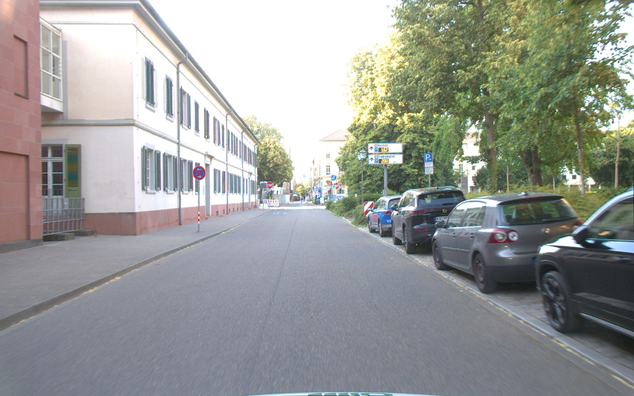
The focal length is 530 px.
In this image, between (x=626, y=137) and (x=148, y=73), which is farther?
(x=626, y=137)

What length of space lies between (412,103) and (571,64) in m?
10.2

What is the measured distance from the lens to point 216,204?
123 ft

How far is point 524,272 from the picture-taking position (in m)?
7.94

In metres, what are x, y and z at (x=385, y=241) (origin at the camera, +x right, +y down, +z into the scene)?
(2.12, 1.50, 17.81)

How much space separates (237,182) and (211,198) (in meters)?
15.2

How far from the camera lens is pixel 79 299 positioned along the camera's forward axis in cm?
834

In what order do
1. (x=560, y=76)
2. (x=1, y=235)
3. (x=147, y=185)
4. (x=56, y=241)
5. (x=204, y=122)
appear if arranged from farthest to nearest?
(x=204, y=122), (x=147, y=185), (x=56, y=241), (x=1, y=235), (x=560, y=76)

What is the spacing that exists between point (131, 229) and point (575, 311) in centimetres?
1703

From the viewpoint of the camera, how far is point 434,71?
1903cm

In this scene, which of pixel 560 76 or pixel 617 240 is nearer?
pixel 617 240

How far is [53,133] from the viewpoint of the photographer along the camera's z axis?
19.6m

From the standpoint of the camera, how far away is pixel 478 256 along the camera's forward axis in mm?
8816

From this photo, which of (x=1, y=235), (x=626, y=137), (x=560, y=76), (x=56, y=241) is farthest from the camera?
(x=626, y=137)

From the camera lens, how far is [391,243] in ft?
56.2

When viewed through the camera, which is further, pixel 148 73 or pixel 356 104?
pixel 356 104

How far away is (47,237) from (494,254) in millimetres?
14216

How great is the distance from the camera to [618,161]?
42349 mm

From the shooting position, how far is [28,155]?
48.9 feet

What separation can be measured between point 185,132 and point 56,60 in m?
9.58

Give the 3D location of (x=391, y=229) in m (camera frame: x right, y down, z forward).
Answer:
(2.52, 1.21, 19.56)

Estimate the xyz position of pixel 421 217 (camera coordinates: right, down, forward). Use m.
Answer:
(2.46, 0.55, 13.30)

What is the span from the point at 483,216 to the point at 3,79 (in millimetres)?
12216
